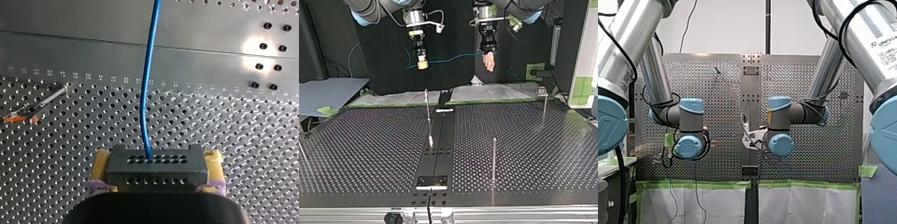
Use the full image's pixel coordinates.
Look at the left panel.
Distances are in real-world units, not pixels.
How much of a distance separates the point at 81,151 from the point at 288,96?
0.356m

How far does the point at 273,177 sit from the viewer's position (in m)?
0.499

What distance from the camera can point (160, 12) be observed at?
421mm

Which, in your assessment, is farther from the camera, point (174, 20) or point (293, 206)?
point (293, 206)

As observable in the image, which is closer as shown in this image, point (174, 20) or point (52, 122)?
point (174, 20)

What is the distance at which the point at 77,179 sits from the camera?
50.1 centimetres

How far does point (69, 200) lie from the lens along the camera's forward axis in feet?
1.685

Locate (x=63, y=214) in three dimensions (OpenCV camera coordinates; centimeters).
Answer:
(-16.0, 19.0, 52.2)

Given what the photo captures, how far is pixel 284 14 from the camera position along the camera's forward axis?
42.1cm

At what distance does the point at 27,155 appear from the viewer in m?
0.492

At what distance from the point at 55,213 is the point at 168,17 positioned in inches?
15.69

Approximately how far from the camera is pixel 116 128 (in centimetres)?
47.3

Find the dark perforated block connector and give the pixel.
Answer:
(156, 176)

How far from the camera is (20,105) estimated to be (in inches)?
18.15

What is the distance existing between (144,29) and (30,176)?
12.68 inches

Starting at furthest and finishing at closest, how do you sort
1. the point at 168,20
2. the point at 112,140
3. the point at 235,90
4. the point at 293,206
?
the point at 293,206 → the point at 112,140 → the point at 235,90 → the point at 168,20

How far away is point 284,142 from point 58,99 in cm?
38.7

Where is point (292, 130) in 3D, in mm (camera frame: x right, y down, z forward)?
(241, 31, 473)
